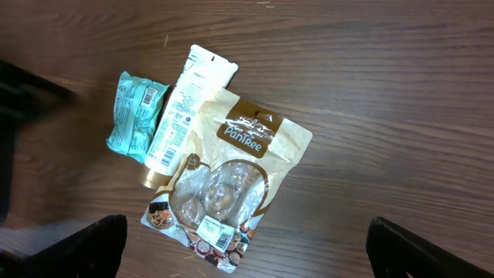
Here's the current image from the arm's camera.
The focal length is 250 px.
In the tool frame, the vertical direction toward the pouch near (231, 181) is down.
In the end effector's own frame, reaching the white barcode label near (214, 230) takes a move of 4.3 centimetres to the left, 18.4 centimetres down and 18.4 centimetres forward.
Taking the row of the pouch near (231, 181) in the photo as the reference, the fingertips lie below it.
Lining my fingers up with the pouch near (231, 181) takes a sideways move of 2.0 centimetres to the left.
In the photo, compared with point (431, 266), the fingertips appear higher.
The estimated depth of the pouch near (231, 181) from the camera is 33.8 centimetres.
